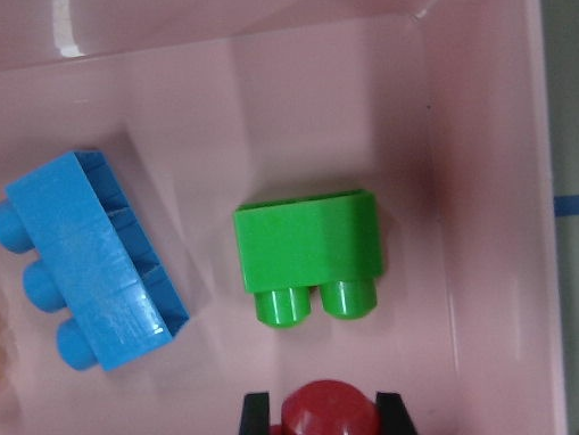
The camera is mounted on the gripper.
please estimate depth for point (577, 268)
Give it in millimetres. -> 266
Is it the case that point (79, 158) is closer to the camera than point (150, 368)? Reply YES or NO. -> YES
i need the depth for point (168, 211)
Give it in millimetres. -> 263
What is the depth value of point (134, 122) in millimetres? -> 256
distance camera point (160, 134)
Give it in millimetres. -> 257
